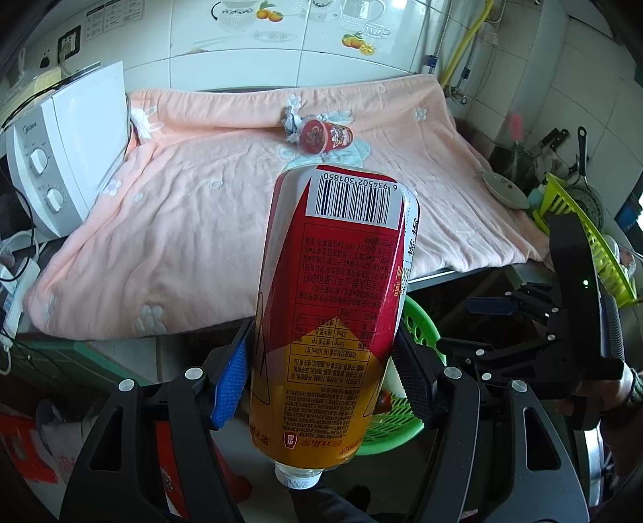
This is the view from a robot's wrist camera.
* **the plate near (504, 188) z-depth:** 61.4 cm
* **the red-and-yellow drink bottle near (333, 305) camera range:** 9.2 cm
* **pixel (411, 167)/pixel (112, 304) farther from lens:** pixel (411, 167)
* **farther one between pixel (205, 190) and pixel (196, 321):** pixel (205, 190)
* **pixel (411, 99) or pixel (260, 187) farther away:** pixel (411, 99)
